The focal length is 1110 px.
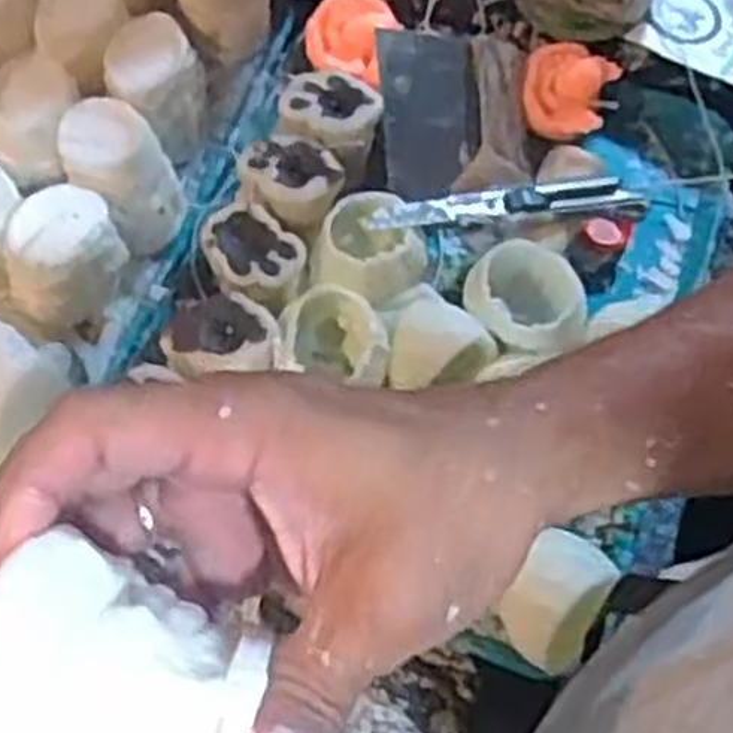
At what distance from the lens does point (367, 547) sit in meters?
0.278

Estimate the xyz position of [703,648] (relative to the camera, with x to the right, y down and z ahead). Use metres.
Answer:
(0.093, 0.077, 0.326)

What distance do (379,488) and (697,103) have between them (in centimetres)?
64.4

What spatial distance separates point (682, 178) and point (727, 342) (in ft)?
1.683

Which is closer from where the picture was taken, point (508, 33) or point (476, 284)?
point (476, 284)

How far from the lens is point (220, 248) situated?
711mm

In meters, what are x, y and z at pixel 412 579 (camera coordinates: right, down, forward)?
(0.011, 0.051, 0.281)

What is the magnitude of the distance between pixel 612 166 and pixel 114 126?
363 millimetres

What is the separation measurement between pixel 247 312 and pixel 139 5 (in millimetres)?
279

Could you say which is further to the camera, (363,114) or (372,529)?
(363,114)

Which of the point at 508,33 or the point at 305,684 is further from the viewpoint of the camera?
the point at 508,33

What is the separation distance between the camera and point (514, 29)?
0.830 meters

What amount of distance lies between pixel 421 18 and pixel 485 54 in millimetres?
86

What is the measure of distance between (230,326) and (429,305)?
5.11 inches

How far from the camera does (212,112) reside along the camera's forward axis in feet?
2.742

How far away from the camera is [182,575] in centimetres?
32.3

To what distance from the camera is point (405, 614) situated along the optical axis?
0.913ft

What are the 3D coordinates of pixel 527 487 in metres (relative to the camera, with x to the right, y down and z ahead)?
(0.043, 0.032, 0.310)

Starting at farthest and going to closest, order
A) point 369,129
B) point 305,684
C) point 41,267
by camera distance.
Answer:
point 369,129 → point 41,267 → point 305,684

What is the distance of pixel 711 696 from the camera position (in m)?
0.310

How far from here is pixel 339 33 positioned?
32.00 inches

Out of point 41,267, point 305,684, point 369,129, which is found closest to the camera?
point 305,684

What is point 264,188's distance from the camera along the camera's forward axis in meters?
0.723
